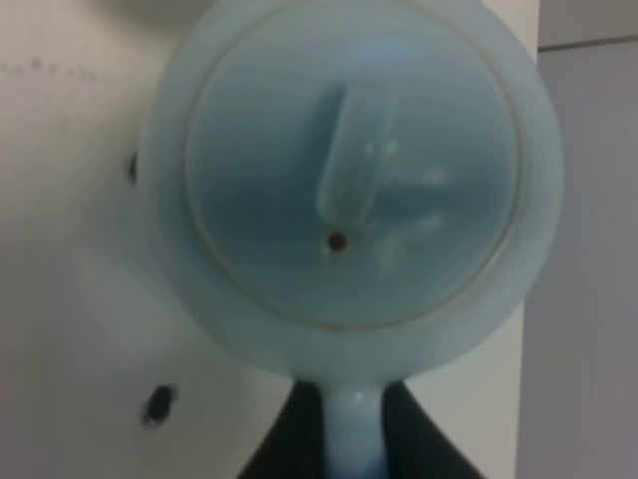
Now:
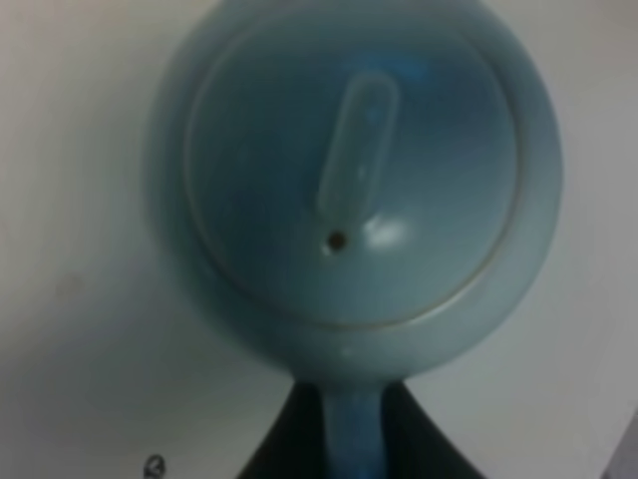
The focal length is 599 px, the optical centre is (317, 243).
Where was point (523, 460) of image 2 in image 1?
out of view
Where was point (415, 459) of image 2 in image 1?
on the gripper
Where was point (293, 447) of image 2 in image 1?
on the gripper
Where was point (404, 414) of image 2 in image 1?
on the gripper
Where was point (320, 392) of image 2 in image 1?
on the gripper
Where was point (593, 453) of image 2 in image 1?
out of view
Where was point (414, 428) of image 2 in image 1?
on the gripper
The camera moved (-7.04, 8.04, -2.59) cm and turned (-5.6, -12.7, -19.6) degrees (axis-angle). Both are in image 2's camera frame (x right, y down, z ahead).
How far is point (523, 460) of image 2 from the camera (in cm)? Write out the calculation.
Same point in image 1: out of view, so can't triangulate
Depth ≈ 31.3 cm
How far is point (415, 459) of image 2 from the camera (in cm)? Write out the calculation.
Same point in image 1: it moves with the camera, so can't triangulate
Depth ≈ 8.7 cm
